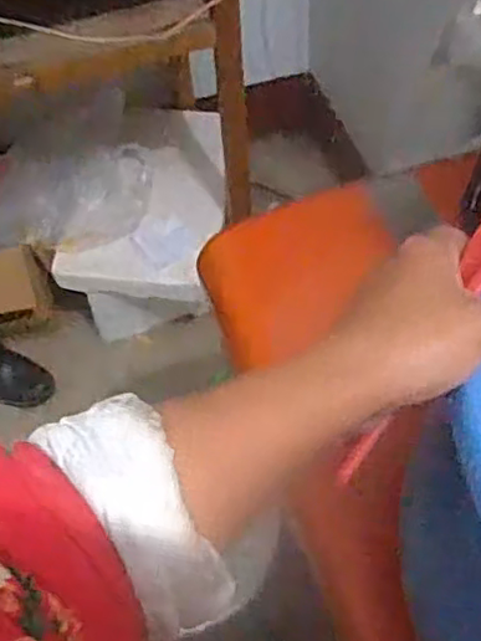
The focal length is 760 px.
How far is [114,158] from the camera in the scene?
1.300 m

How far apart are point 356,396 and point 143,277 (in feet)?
3.505

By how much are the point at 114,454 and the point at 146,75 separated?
3.742 ft

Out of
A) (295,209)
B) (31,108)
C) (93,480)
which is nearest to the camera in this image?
(93,480)

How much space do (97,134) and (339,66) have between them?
406 millimetres

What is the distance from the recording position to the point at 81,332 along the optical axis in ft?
4.445

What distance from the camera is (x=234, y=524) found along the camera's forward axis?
0.287 meters

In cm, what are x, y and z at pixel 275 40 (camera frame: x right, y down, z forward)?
(6.3, -49.3, 142.2)

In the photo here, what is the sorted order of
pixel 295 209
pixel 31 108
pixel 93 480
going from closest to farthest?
pixel 93 480
pixel 295 209
pixel 31 108

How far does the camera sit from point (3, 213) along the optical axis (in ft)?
4.161

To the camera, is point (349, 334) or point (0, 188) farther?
point (0, 188)

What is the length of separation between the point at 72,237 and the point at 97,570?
3.567ft

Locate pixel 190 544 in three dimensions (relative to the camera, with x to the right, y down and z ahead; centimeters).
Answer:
(-1.6, 7.4, 24.5)

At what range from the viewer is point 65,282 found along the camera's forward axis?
1.276 meters

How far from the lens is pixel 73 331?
53.16 inches

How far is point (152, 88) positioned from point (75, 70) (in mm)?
132

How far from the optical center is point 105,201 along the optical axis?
1.298 meters

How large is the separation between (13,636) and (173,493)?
66 mm

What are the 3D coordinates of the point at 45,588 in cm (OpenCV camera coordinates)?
(-6.0, 8.2, 22.6)

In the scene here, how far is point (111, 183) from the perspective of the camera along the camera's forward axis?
4.268ft

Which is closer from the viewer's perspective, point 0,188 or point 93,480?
point 93,480

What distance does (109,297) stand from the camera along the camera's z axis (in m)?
1.333
